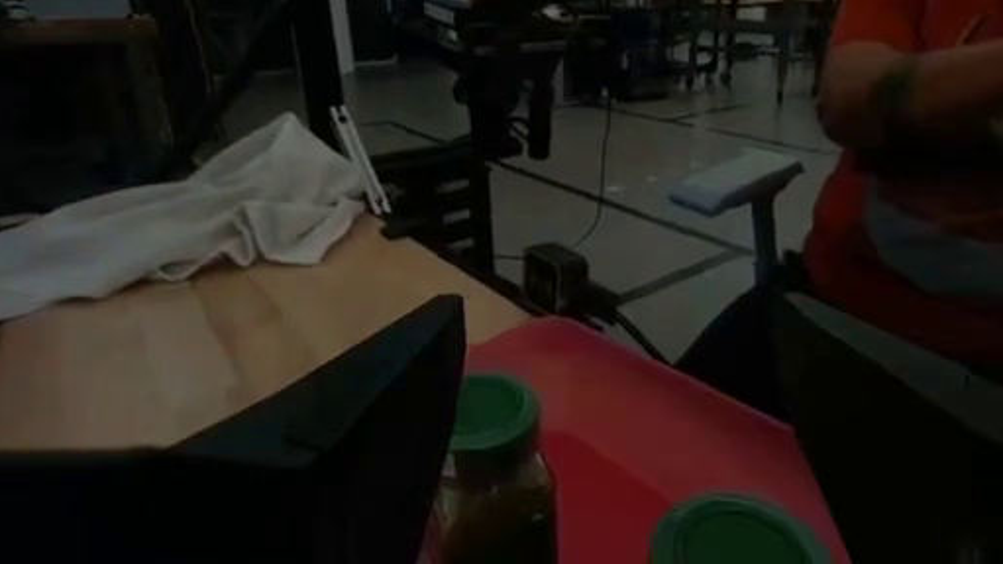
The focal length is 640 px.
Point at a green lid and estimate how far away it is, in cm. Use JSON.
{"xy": [723, 527], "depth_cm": 17.9}
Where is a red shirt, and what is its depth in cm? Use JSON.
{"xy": [1002, 256], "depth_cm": 58.5}
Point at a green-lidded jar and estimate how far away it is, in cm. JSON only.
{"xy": [495, 494], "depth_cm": 21.5}
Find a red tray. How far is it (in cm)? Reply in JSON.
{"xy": [652, 443], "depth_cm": 34.3}
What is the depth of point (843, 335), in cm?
8.7
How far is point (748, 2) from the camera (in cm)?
474.1
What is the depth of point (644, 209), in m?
3.00
